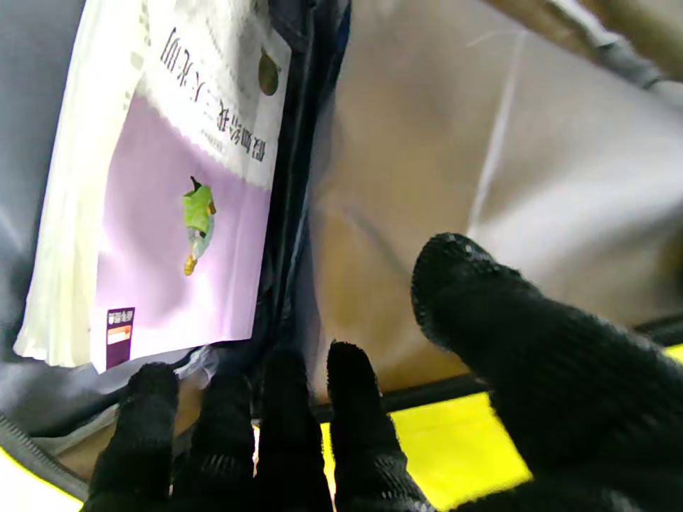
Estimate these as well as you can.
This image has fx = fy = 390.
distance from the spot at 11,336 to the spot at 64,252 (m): 0.04
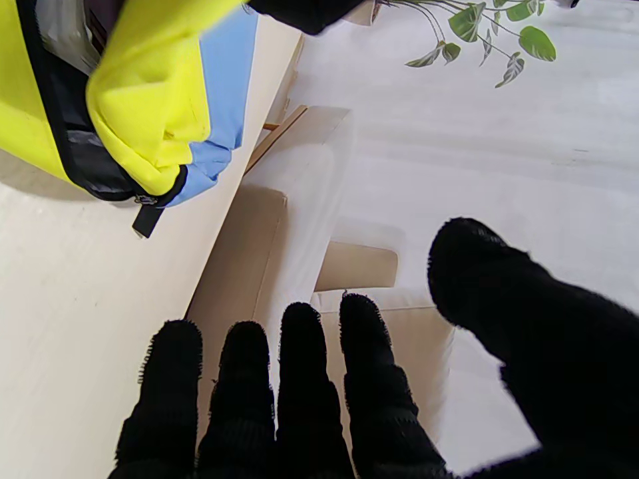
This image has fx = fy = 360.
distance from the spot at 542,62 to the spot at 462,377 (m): 0.70
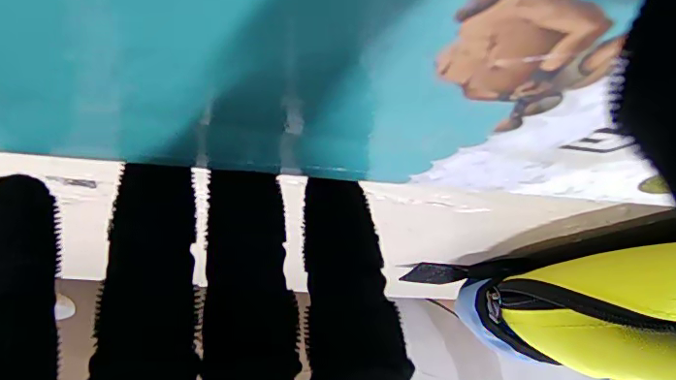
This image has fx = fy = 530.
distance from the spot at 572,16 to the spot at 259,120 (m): 0.05
